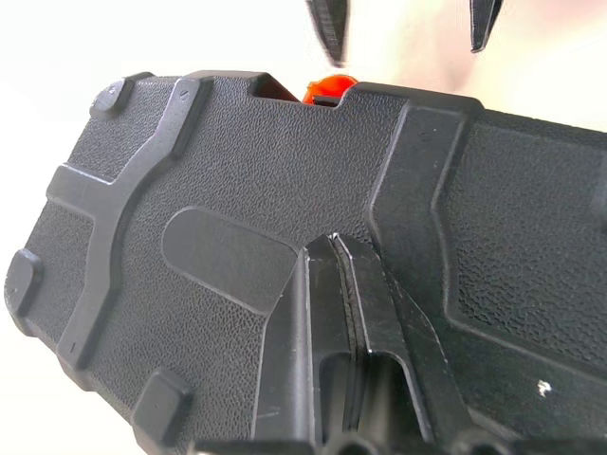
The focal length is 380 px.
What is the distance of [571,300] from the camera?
8.2 centimetres

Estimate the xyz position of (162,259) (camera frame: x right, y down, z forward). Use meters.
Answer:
(-0.049, 0.011, 0.130)

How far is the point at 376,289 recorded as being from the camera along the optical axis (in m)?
0.071

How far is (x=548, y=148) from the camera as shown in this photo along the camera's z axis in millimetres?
91

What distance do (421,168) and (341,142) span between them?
2.5cm

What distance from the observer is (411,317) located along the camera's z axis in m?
0.070

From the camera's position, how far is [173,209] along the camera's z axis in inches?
5.31

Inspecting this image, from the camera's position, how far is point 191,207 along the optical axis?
13.1 centimetres

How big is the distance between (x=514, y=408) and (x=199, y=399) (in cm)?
8.3

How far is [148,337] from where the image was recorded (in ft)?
0.409

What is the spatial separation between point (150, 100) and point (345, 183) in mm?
106

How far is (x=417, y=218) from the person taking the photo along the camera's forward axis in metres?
0.097

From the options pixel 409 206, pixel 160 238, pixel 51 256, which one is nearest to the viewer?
pixel 409 206

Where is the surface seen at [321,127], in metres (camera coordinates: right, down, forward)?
(0.006, -0.032, 0.116)

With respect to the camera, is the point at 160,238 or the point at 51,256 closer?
the point at 160,238

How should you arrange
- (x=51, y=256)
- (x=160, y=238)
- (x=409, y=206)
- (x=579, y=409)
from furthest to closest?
1. (x=51, y=256)
2. (x=160, y=238)
3. (x=409, y=206)
4. (x=579, y=409)

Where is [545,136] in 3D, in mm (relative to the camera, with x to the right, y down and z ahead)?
(61, -23, 92)

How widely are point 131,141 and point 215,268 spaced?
0.266ft

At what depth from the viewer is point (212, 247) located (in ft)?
0.398

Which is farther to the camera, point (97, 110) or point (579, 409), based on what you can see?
point (97, 110)

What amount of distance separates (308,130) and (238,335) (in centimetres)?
6.6

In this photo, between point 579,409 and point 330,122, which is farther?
point 330,122
